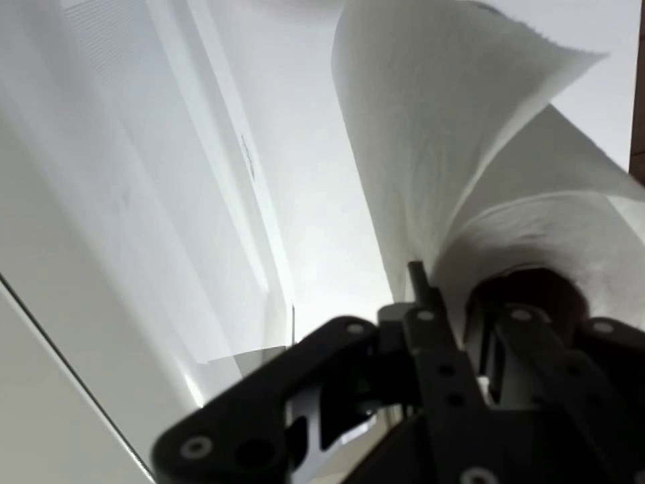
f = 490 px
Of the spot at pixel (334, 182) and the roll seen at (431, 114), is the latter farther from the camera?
Nope
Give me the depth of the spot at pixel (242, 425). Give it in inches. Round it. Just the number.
4
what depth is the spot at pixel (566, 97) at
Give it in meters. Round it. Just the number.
0.45
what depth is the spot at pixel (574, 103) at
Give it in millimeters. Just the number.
453
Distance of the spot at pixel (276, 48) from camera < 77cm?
Yep
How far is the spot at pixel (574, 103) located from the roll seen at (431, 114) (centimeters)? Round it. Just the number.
36
